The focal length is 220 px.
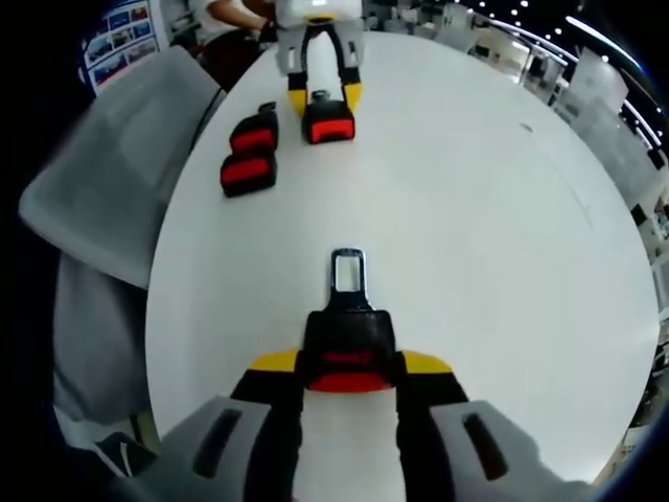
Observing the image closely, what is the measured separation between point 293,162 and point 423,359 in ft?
0.666

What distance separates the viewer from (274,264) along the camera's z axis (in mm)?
157

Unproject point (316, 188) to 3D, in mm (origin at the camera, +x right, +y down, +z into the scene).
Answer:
(-23, -59, 188)

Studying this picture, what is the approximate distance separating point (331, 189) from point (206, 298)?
0.453 feet

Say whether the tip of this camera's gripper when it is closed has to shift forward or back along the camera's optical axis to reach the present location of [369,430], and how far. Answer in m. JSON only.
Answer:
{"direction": "back", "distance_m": 0.020}

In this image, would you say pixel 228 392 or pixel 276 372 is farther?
pixel 228 392

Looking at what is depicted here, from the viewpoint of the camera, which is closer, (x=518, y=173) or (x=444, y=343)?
(x=444, y=343)

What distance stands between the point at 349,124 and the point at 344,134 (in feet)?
0.042

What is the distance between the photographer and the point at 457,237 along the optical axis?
16.3cm

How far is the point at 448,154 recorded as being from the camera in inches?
8.35

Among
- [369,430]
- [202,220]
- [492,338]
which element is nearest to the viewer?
[369,430]

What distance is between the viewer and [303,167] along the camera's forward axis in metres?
0.201

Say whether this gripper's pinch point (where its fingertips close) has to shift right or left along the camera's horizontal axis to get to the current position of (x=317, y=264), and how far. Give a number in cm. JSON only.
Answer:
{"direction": "left", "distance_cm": 2.2}

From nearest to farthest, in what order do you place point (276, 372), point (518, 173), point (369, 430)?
point (276, 372)
point (369, 430)
point (518, 173)

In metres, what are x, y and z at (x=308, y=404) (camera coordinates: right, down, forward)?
(-0.021, 0.093, 0.115)

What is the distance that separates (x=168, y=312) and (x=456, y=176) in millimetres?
299

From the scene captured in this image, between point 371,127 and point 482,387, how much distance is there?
28.4cm

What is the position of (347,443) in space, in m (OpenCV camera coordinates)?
(0.004, 0.118, 0.102)

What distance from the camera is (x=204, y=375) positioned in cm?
12.0

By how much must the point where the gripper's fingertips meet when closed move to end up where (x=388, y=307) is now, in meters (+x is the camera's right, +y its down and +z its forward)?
(0.027, -0.027, 0.016)

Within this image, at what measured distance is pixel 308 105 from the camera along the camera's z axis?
218 millimetres

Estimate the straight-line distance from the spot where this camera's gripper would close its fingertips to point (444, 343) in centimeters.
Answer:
6.5

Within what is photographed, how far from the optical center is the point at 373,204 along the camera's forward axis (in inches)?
7.04

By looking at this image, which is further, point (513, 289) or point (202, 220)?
point (202, 220)

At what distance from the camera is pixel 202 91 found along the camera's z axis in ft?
0.948

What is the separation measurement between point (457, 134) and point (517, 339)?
10.03 inches

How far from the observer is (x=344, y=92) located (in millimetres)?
206
